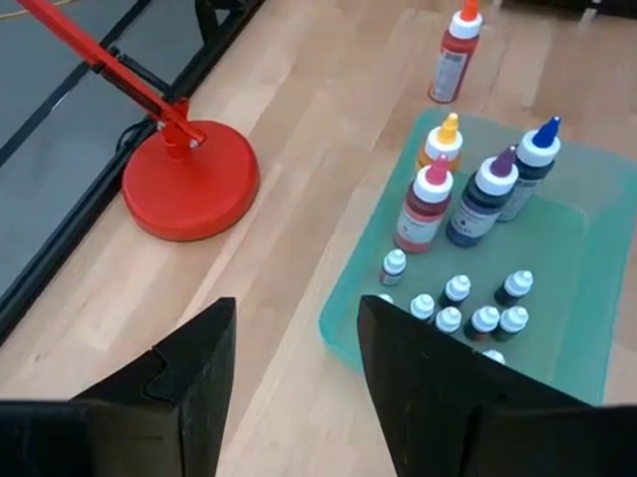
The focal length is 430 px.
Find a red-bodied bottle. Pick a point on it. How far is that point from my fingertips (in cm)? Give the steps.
Where the fingertips would meet: at (302, 317), depth ≈ 11.0 cm
Red-bodied bottle: at (461, 39), depth ≈ 42.9 cm
Ahead = object depth - fingertip depth = 42.9 - 11.0 = 31.9 cm
Right of the fingertips ≈ 19.0 cm
Down from the fingertips ≈ -22.5 cm
Straight-line distance = √(ahead² + right² + down²) = √(31.9² + 19.0² + (-22.5)²) = 43.4 cm
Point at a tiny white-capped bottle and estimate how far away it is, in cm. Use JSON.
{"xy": [396, 257], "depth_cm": 36.8}
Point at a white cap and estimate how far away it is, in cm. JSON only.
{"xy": [422, 305], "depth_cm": 34.5}
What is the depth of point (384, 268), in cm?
38.0
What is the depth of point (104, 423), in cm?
3.5
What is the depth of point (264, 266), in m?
0.421
